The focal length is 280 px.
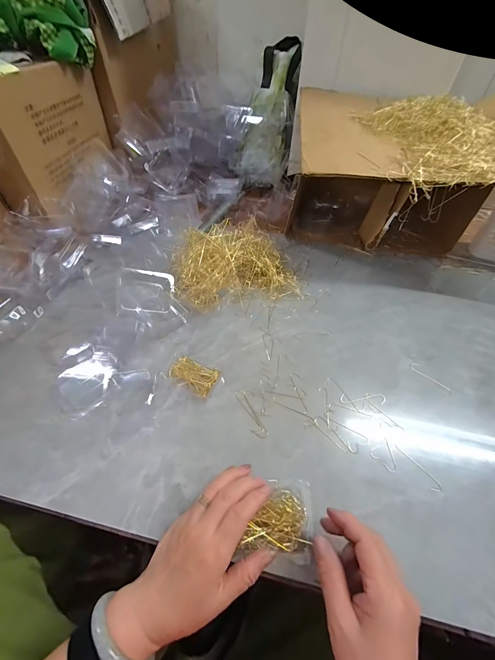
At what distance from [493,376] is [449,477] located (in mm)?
198

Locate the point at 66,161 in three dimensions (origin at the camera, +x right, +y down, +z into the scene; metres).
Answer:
(-0.351, -0.327, 0.550)

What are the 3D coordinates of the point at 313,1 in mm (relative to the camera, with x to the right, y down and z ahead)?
(139, -688, 595)

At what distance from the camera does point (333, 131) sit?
0.522 meters

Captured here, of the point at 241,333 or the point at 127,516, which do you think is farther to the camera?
the point at 241,333

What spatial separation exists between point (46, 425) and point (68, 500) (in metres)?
0.104

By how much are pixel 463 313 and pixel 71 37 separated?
84.8 centimetres

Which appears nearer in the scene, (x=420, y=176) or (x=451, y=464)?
(x=451, y=464)

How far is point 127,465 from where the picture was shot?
337mm

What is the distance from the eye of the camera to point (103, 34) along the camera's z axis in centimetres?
54.4

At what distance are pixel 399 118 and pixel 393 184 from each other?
0.119 metres

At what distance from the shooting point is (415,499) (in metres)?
0.325

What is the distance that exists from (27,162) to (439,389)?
749 millimetres

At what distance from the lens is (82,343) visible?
0.441 meters

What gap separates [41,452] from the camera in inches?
13.50

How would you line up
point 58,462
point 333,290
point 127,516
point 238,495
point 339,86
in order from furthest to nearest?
1. point 339,86
2. point 333,290
3. point 58,462
4. point 127,516
5. point 238,495

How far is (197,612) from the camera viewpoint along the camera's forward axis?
236mm

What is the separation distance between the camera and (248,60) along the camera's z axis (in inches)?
29.95

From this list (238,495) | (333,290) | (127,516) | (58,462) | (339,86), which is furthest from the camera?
(339,86)

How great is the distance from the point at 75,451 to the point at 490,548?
0.472 metres

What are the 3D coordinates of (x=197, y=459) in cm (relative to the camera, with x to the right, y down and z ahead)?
(-6.1, 15.7, 34.6)

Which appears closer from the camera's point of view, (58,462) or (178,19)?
(58,462)

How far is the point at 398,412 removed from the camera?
0.391 meters
